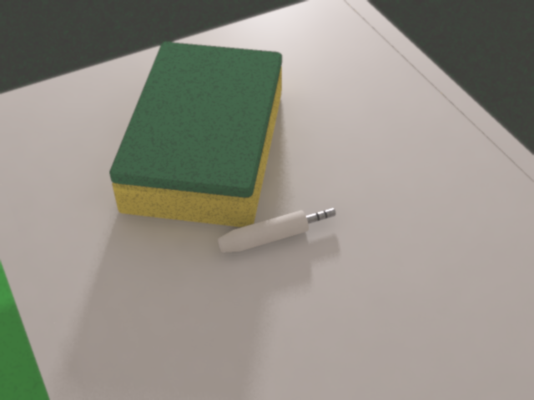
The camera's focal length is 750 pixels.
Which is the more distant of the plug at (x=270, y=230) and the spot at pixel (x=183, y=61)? The spot at pixel (x=183, y=61).
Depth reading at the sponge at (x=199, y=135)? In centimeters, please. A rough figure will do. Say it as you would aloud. Thirty-two centimetres.
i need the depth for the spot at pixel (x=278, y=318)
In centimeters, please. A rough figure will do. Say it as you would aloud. Twenty-nine centimetres.
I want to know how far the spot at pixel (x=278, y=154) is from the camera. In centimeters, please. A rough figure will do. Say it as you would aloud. Thirty-five centimetres.
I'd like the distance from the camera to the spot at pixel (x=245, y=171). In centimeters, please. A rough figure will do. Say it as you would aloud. Thirty centimetres.
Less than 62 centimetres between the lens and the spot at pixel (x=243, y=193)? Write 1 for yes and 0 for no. 1
